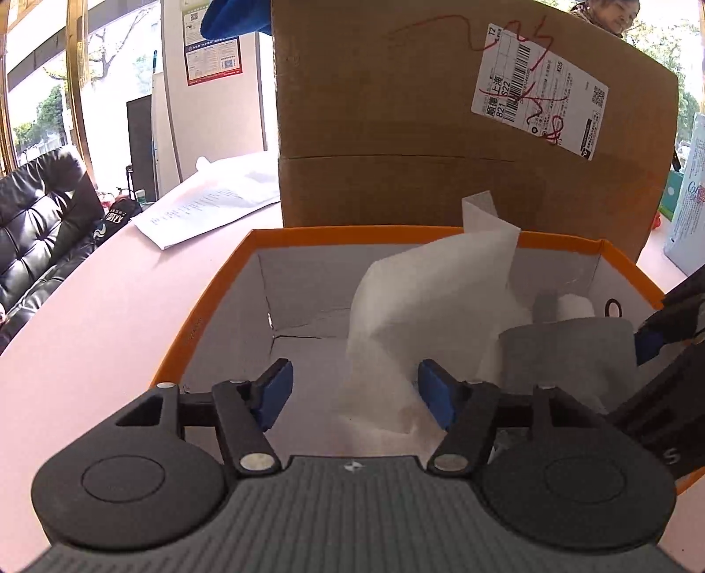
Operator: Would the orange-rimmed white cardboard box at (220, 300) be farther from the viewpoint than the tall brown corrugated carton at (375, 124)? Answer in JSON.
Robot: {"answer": false}
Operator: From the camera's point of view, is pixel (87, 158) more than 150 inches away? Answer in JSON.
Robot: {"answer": false}
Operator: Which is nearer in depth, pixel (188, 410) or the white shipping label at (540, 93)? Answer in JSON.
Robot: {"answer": "pixel (188, 410)"}
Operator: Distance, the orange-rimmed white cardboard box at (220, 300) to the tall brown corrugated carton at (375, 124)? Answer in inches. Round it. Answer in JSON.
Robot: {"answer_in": 6}
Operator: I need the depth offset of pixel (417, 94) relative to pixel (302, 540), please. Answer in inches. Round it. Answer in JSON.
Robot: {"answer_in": 6}
